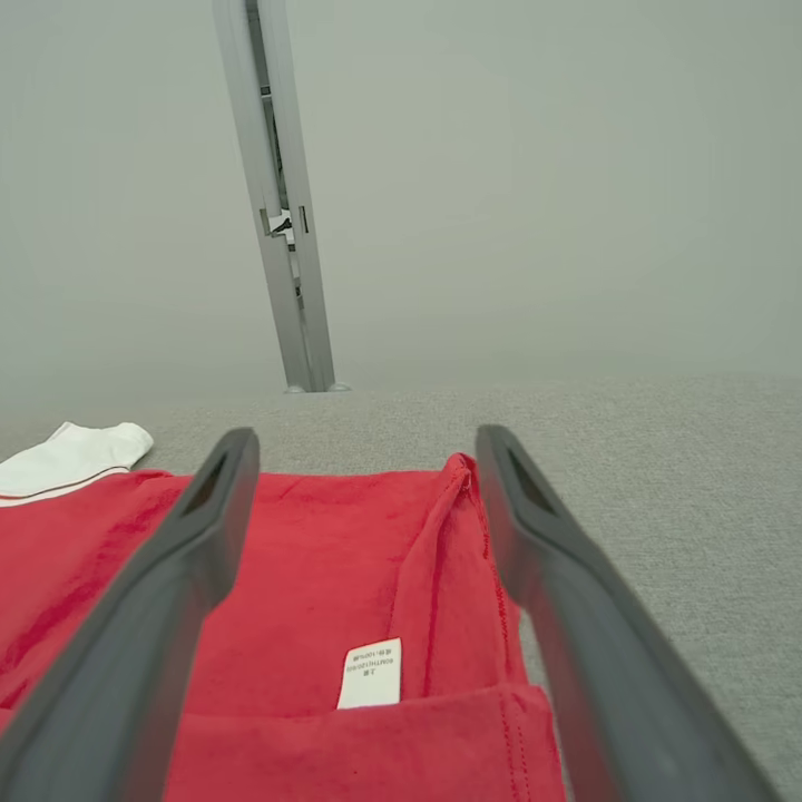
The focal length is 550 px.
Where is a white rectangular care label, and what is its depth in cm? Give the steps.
Position in the image: (374, 661)
Endpoints: (343, 673), (400, 673)
Apparent span = 400 - 343 = 57 px
Real span ~ 2.5 cm
Depth = focal length * real span / apparent span = 550 * 2.5 / 57 = 24.1 cm
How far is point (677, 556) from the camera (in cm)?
28.6
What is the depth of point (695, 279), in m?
0.709
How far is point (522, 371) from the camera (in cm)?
79.0
